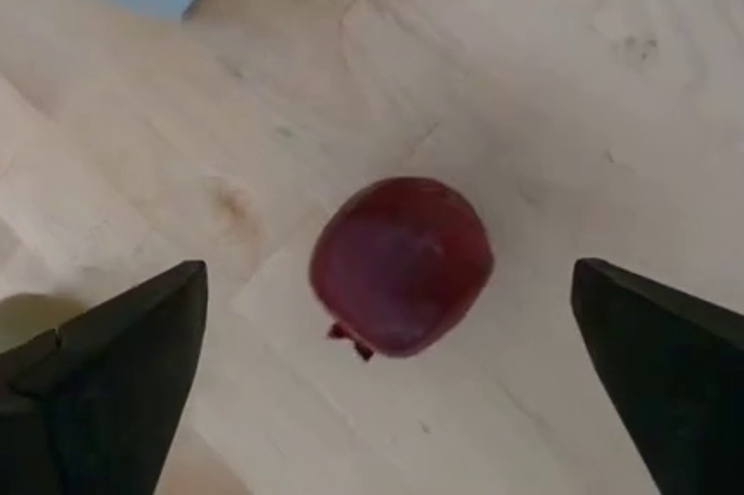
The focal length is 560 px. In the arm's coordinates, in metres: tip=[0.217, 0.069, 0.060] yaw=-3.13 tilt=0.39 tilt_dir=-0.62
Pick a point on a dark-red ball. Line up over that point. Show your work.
Dark-red ball: at (404, 262)
Spot straight below the gripper: (414, 251)
Gap right in the picture ≈ -0.002 m
Gap up in the picture ≈ -0.003 m
Picture right, in the arm's axes = (cos(yaw), sin(yaw)) = (cos(-3.13), sin(-3.13)) = (-1.000, -0.012)
Picture up, in the arm's axes = (-sin(yaw), cos(yaw)) = (0.012, -1.000)
Move = gap right × picture right + gap up × picture up = -0.002 × (-1.000, -0.012) + (-0.003) × (0.012, -1.000) = (0.002, 0.003) m
New position = tip + move = (0.217, 0.069) + (0.002, 0.003) = (0.219, 0.072) m
Length of the move = √(0.002² + 0.003²) = 0.004 m
Lined up before moving (within 0.02 m)? 0.004 < 0.02, so yes
